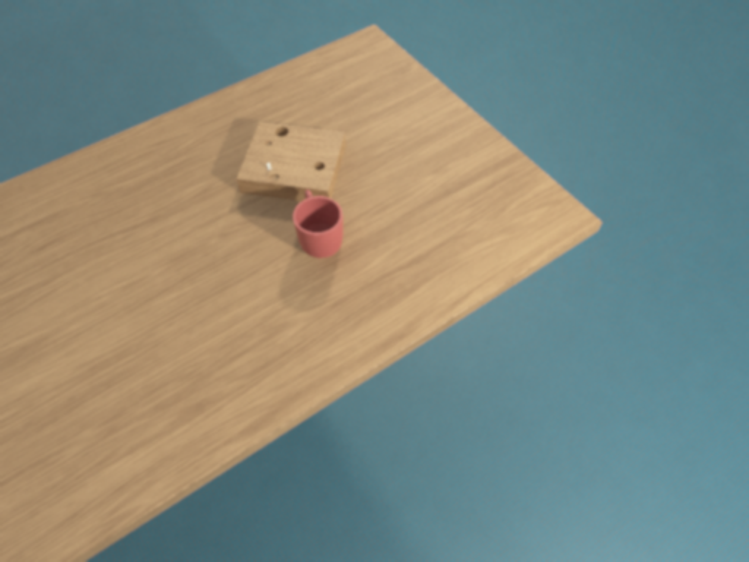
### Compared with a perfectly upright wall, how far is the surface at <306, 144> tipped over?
90 deg

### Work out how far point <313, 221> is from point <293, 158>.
0.145 metres

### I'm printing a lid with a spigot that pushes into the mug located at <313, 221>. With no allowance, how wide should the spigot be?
0.078 metres

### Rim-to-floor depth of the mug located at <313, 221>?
0.067 metres

